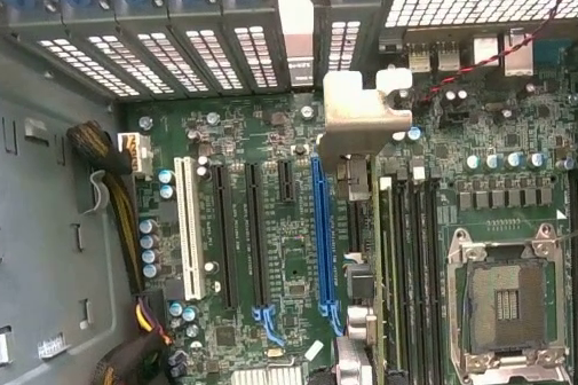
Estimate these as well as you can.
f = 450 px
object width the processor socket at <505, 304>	7.6 centimetres
